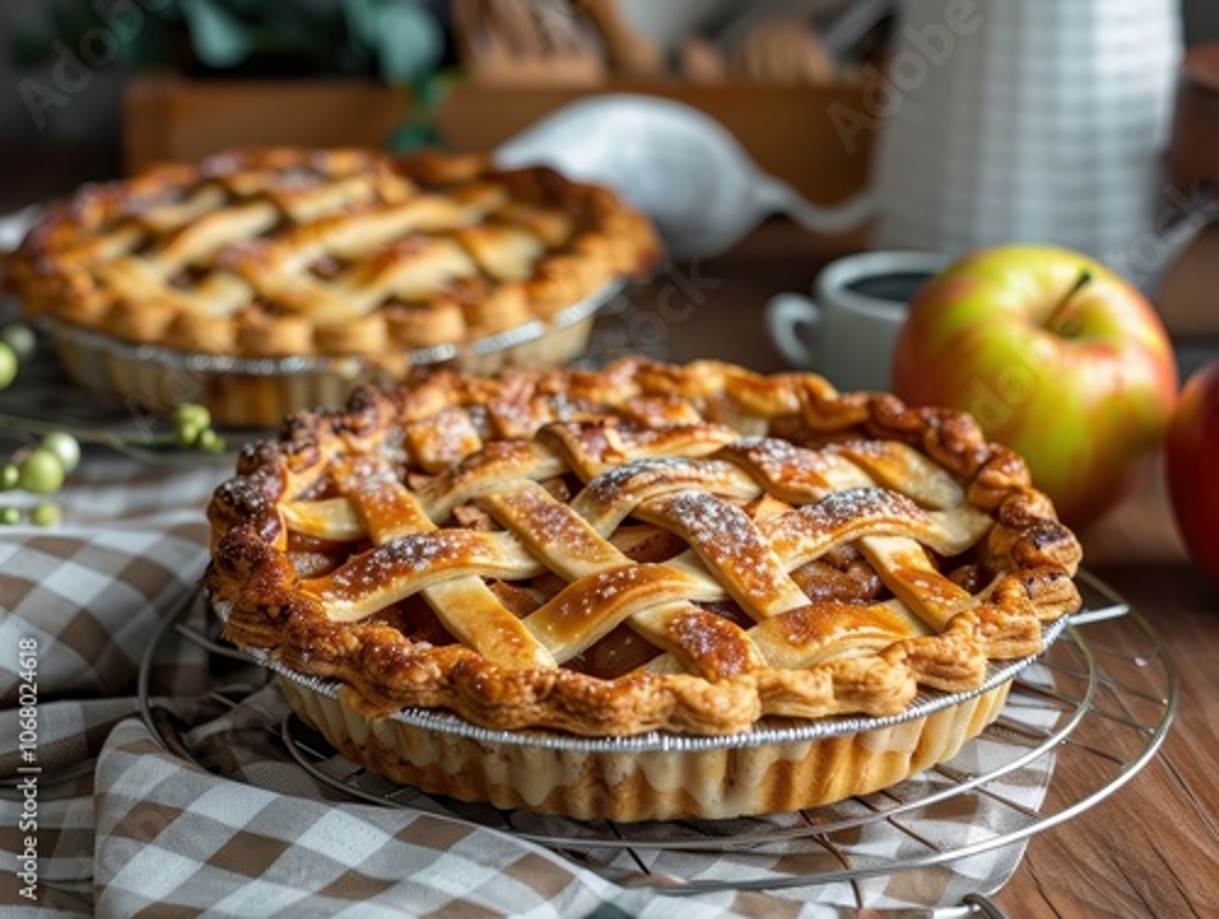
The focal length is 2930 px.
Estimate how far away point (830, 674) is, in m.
0.73
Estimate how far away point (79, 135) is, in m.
1.47
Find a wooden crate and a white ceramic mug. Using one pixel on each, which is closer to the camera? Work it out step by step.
Wooden crate: at (491, 120), depth ~ 128.3 cm
White ceramic mug: at (852, 315), depth ~ 102.2 cm
Compare the depths: 102.2 < 128.3
Closer: white ceramic mug
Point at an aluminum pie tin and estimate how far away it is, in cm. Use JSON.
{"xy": [676, 739], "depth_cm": 72.4}
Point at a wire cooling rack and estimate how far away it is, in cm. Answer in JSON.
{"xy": [874, 832], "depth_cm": 76.9}
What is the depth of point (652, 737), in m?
0.72
